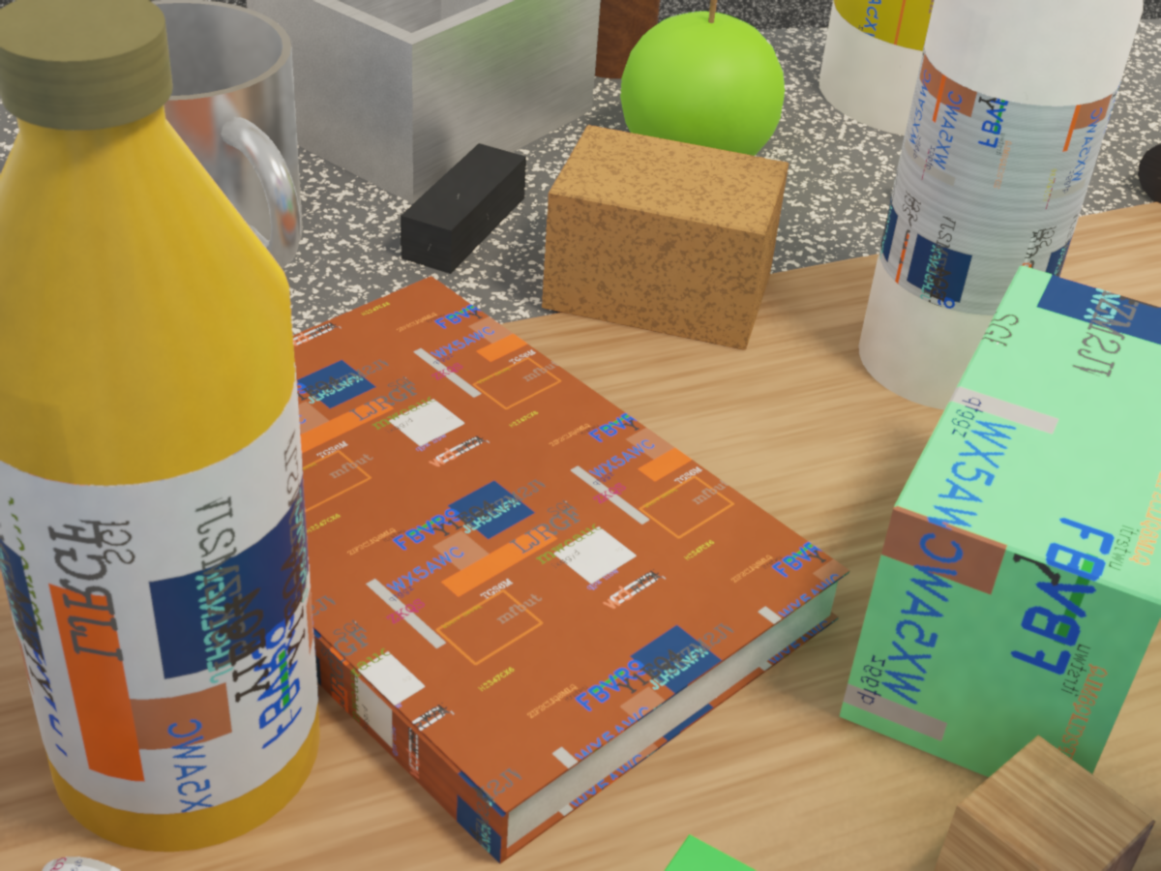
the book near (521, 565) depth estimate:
42.4 cm
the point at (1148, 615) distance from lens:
35.0 cm
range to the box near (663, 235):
52.3 cm
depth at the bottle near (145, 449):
29.1 cm
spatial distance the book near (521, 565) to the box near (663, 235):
15.0 cm
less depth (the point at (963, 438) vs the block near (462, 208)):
the point at (963, 438)
